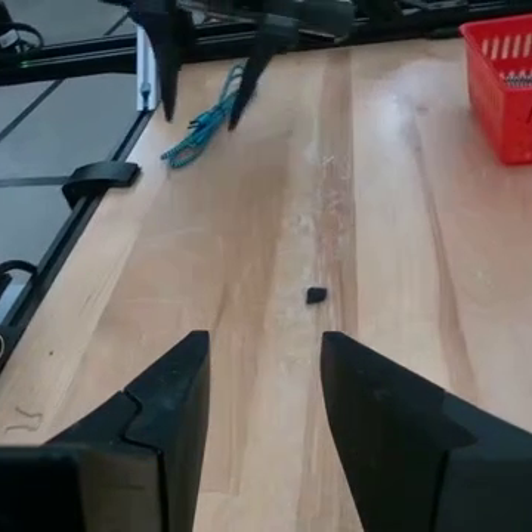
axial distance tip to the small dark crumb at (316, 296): 0.14 m.
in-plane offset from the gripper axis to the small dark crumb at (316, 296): 0.04 m to the right, then 0.05 m down.
